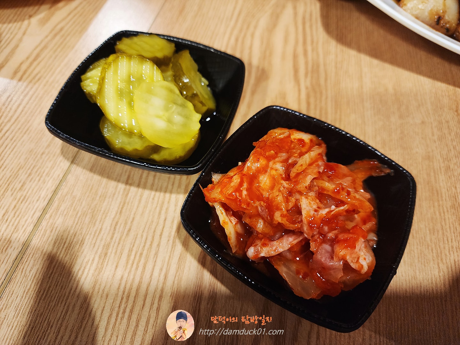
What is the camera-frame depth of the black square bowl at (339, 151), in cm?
16.7
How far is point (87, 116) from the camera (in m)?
0.179
